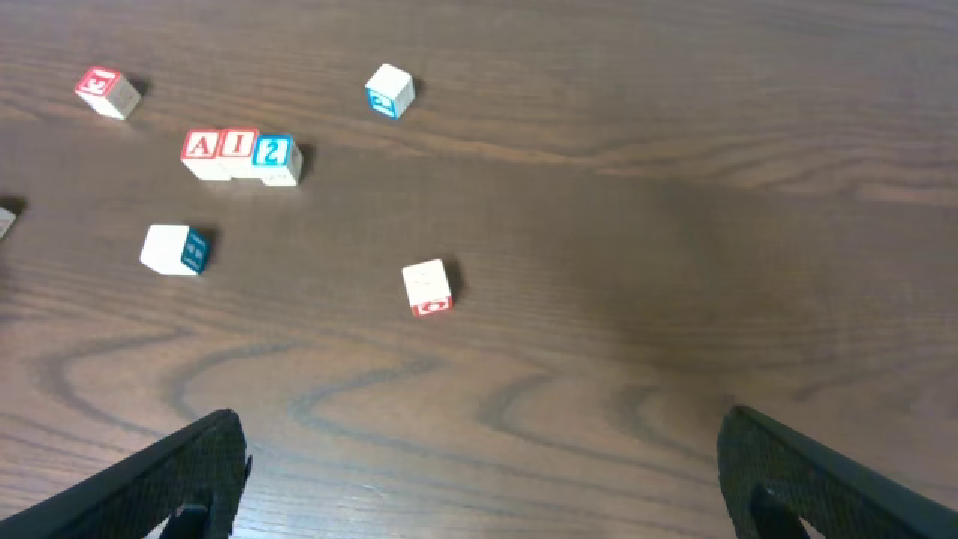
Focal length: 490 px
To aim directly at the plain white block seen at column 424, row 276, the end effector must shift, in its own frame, down.
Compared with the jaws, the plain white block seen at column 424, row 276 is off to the left.
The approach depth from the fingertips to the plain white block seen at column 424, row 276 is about 25 cm.
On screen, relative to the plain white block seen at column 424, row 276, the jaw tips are lower.
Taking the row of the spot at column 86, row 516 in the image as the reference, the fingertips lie above it.
